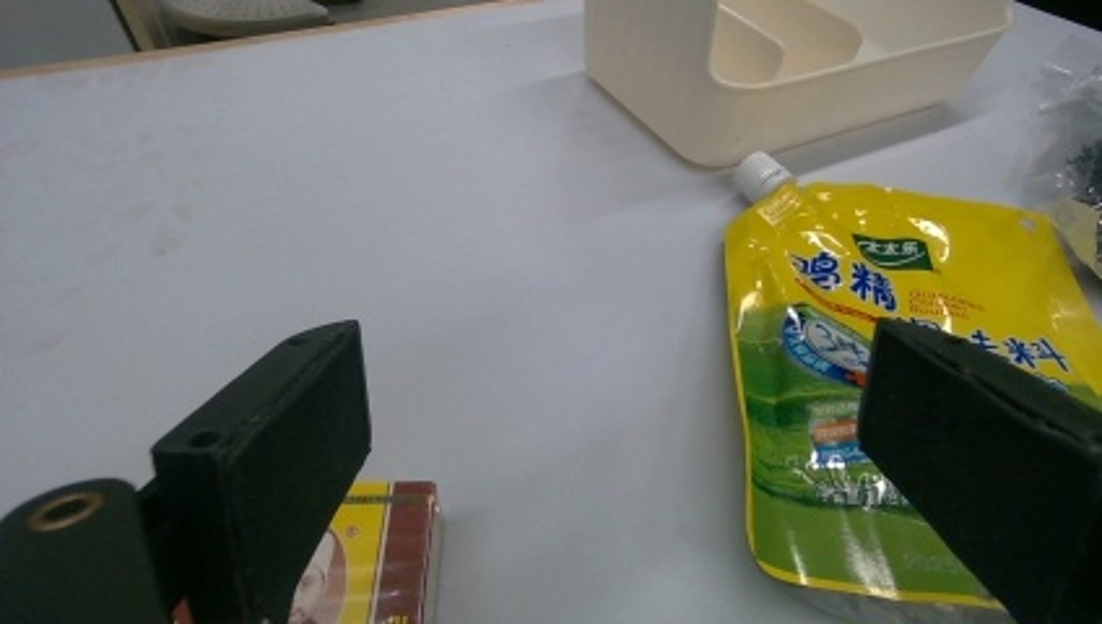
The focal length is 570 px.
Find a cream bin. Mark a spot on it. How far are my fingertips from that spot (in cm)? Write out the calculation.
Where the fingertips would meet: pixel (599, 349), depth ≈ 11.4 cm
Cream bin: pixel (677, 118), depth ≈ 27.6 cm
Ahead = object depth - fingertip depth = 27.6 - 11.4 = 16.2 cm
Right of the fingertips ≈ 5.2 cm
Down from the fingertips ≈ -10.3 cm
Straight-line distance = √(ahead² + right² + down²) = √(16.2² + 5.2² + (-10.3)²) = 19.9 cm
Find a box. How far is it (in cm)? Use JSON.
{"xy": [383, 568], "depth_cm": 13.0}
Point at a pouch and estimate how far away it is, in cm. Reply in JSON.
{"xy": [820, 391], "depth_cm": 16.6}
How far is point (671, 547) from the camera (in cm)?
15.9
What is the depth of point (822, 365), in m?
0.173
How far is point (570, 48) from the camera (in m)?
0.377
